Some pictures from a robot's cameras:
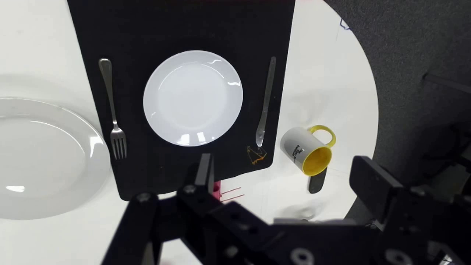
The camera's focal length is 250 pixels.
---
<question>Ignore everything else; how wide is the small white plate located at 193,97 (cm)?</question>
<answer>19.0 centimeters</answer>
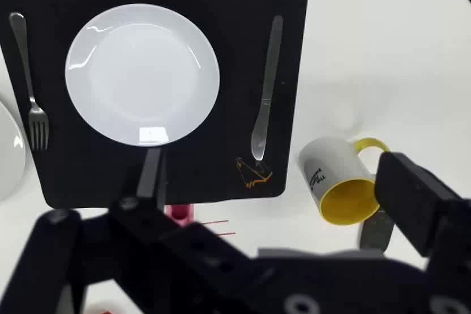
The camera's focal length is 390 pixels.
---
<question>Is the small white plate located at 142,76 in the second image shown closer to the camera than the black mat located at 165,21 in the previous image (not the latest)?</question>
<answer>No</answer>
